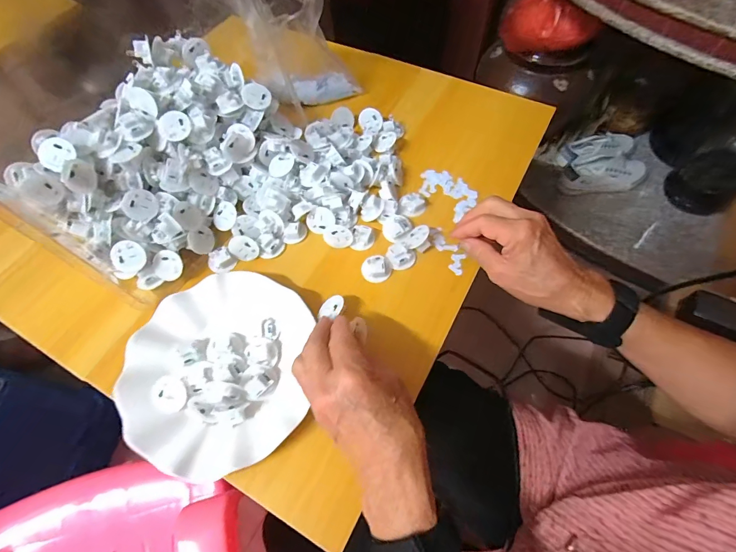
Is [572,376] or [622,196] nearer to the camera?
[572,376]

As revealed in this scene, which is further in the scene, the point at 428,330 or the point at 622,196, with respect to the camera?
the point at 622,196

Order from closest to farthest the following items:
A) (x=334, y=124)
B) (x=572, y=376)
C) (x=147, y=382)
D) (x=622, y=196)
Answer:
(x=147, y=382) → (x=334, y=124) → (x=572, y=376) → (x=622, y=196)

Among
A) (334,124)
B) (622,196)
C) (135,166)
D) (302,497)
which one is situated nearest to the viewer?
(302,497)

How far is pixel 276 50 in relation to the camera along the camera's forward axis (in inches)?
20.35

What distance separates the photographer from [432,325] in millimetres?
418

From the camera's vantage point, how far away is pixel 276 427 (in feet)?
1.119

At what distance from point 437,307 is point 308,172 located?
0.705 feet

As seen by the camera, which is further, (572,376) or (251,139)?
(572,376)

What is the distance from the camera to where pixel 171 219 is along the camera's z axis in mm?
399

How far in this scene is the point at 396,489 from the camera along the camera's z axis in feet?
0.848

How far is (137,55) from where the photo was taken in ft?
1.383

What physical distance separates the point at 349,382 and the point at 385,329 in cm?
12.4

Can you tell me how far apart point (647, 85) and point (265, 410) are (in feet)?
4.098

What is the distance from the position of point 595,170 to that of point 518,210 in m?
0.837

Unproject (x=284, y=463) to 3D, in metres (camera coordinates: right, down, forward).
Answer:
(-0.072, 0.162, 0.333)

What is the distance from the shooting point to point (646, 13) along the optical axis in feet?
1.932

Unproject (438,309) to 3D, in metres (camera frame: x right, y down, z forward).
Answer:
(0.078, 0.037, 0.422)

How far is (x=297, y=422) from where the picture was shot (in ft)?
1.112

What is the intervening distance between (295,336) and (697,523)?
342 millimetres

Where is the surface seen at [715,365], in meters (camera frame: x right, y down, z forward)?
(0.300, 0.077, 0.324)

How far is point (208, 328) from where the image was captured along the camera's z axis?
1.309 feet

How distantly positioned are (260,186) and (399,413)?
1.017ft
